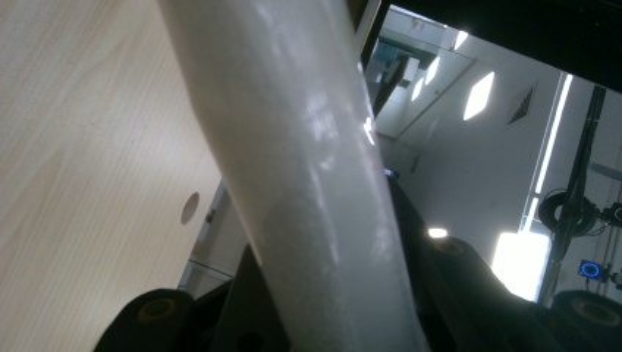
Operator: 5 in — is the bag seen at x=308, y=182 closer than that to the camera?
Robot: Yes
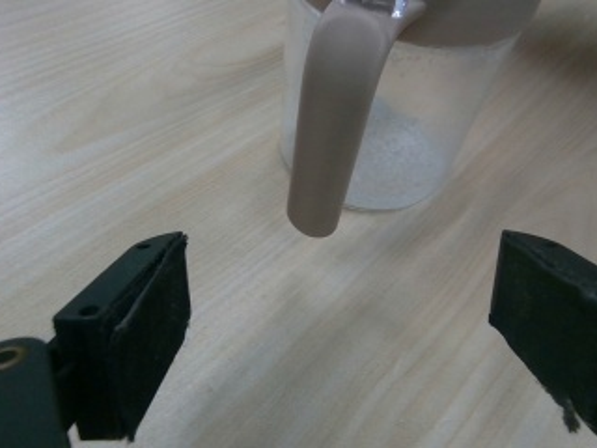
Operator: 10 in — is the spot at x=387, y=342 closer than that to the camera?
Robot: Yes
